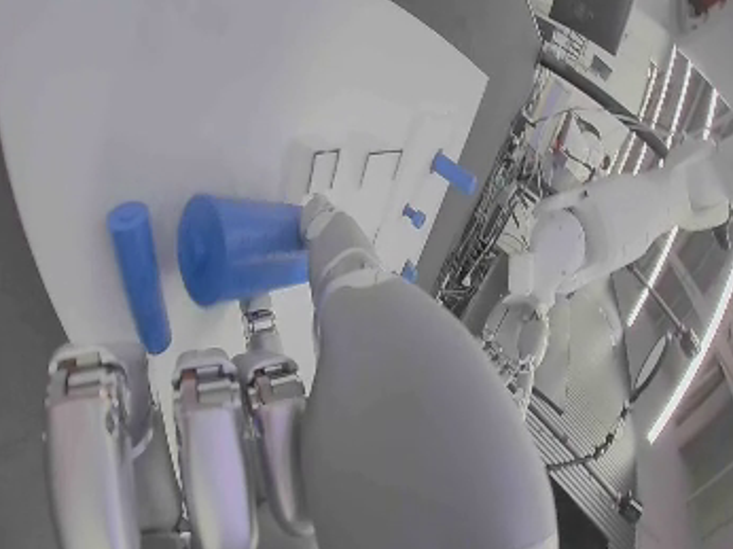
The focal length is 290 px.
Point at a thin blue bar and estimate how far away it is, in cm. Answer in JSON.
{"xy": [138, 276], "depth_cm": 8.5}
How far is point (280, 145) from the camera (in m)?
0.116
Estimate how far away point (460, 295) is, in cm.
83.2
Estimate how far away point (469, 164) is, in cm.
38.5
